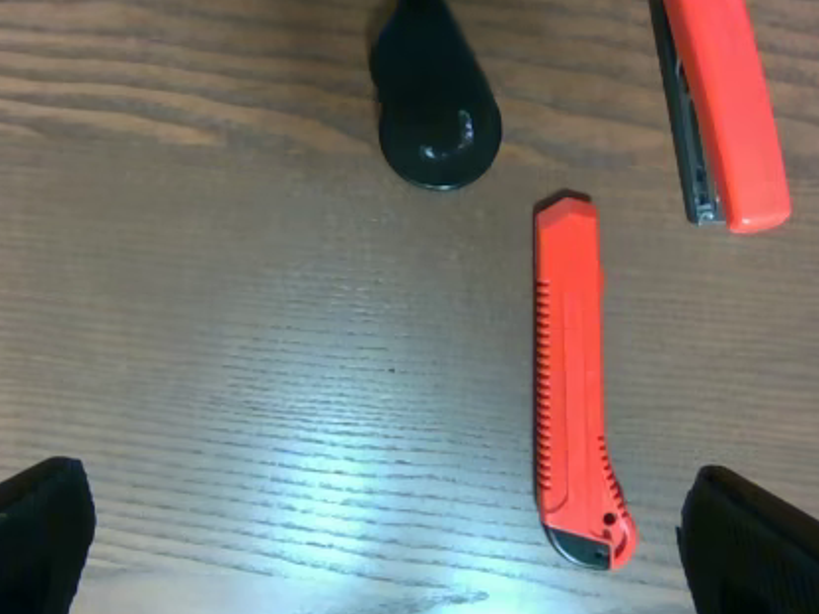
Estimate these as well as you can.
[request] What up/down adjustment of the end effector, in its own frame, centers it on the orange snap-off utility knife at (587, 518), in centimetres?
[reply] Go 13 cm down.
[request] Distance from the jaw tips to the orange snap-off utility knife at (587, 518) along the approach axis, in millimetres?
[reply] Something like 113 mm.
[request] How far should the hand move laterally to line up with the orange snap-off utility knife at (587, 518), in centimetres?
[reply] That's 8 cm right.
